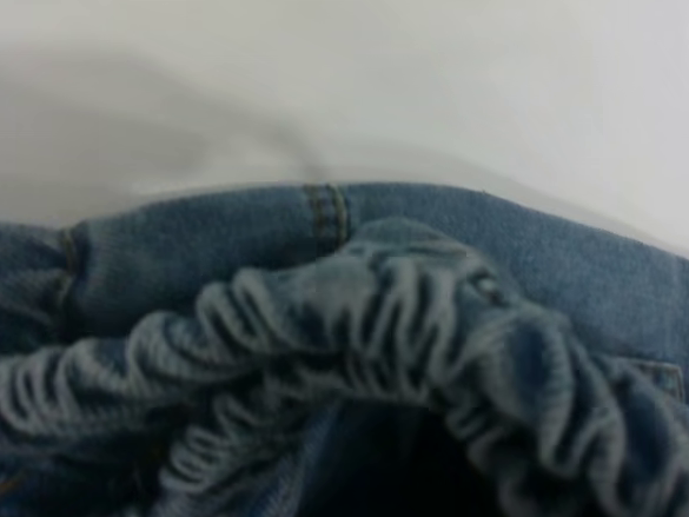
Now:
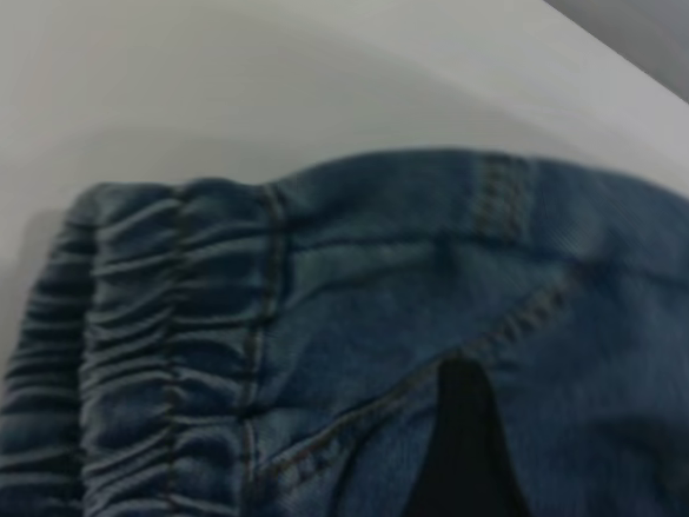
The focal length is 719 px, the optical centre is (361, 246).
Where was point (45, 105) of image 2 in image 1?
out of view
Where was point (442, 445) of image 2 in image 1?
on the gripper
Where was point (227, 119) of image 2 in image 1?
out of view
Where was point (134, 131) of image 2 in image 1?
out of view
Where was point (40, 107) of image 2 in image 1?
out of view
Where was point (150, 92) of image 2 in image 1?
out of view
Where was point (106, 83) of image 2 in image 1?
out of view
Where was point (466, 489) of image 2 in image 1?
on the gripper
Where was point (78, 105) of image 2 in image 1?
out of view
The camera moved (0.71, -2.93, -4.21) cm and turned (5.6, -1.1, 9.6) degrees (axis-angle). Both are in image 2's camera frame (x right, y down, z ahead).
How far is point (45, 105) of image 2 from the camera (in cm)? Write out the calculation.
Match in image 1: out of view, so can't triangulate
Depth by eye ~ 17.7 cm
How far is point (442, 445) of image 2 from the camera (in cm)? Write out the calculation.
Match in image 1: it moves with the camera, so can't triangulate
Depth by eye ~ 9.7 cm
